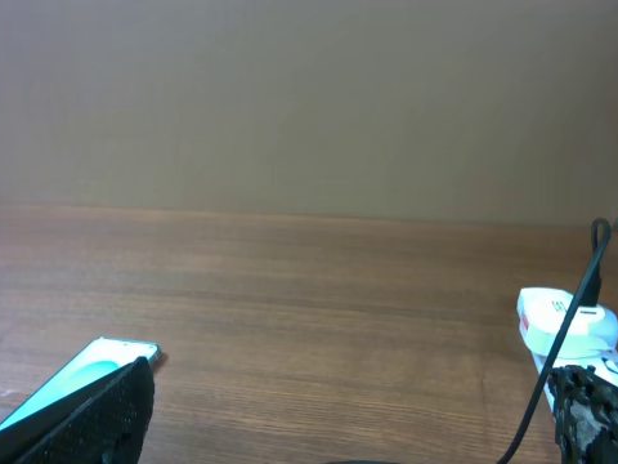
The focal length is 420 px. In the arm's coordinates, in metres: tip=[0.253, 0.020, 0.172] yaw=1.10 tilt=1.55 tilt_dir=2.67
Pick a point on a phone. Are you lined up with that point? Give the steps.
Phone: at (108, 353)
Where the gripper would land if it went straight down: below the image
Gap right in the image ≈ -0.213 m
Gap up in the image ≈ 0.207 m
Image right, in the arm's axes = (cos(yaw), sin(yaw)) = (cos(1.10), sin(1.10)) = (0.454, 0.891)
Image up, in the arm's axes = (-sin(yaw), cos(yaw)) = (-0.891, 0.454)
Move = gap right × image right + gap up × image up = -0.213 × (0.454, 0.891) + 0.207 × (-0.891, 0.454) = (-0.281, -0.096) m
New position = tip + move = (0.253, 0.020) + (-0.281, -0.096) = (-0.028, -0.076) m
Distance to move = √((-0.281)² + (-0.096)²) = 0.297 m
Lined up (within 0.02 m)? 0.297 ≥ 0.02, so no
